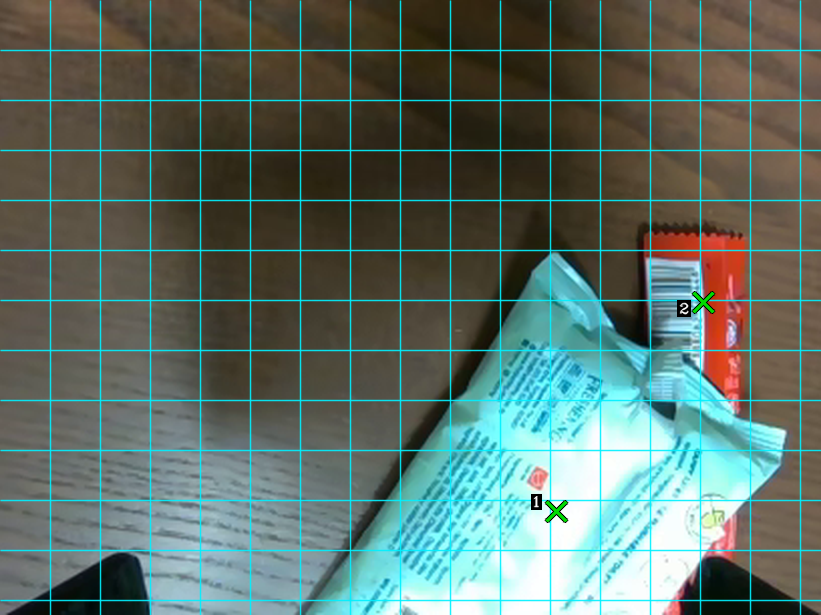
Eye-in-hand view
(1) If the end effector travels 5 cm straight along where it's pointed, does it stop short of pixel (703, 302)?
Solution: yes
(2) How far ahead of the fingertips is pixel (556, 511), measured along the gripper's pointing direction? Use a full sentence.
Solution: Ignoring sideways offset, pixel (556, 511) is ahead of the fingertips along the tool axis by 5.9 cm.
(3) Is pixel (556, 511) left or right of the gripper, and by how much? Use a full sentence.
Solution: Measured left/right from the fingertips, pixel (556, 511) sits 3.7 cm right.
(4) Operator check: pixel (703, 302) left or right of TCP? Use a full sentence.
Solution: In the photo, pixel (703, 302) is found to the right of the gripper.
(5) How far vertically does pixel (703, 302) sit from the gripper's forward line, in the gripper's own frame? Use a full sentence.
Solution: Viewed through the wrist-mounted camera, pixel (703, 302) is displaced vertically from the gripper's boresight by 0.7 cm up.
